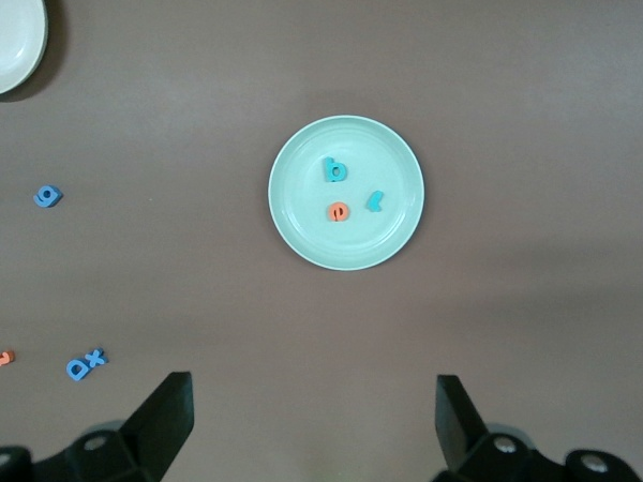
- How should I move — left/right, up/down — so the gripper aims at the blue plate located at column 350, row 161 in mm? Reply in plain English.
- Jog 22 mm right and 109 mm up.
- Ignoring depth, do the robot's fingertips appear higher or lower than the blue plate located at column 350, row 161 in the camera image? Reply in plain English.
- In the camera image, the robot's fingertips appear lower than the blue plate located at column 350, row 161.
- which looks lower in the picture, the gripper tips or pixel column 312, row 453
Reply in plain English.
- Pixel column 312, row 453 is lower in the picture.
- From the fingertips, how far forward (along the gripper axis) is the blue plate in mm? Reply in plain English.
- The blue plate: 392 mm.
